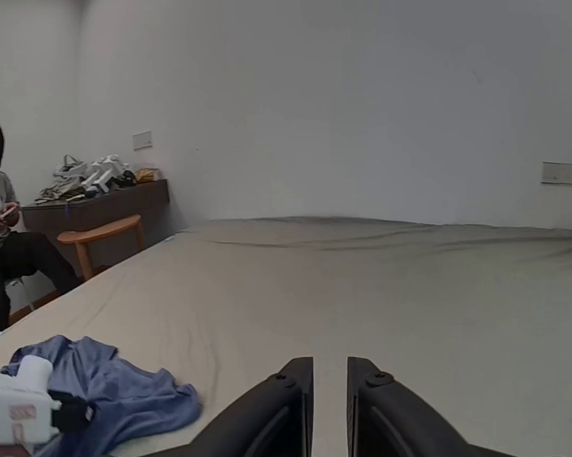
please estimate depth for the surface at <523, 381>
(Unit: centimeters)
~34.7 cm

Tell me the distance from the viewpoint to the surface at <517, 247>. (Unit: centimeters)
~81.4 cm

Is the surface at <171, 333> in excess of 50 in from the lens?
nope

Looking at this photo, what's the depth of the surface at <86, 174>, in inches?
~65.8 in

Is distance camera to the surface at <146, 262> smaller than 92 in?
yep

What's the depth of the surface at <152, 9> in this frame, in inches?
~56.5 in

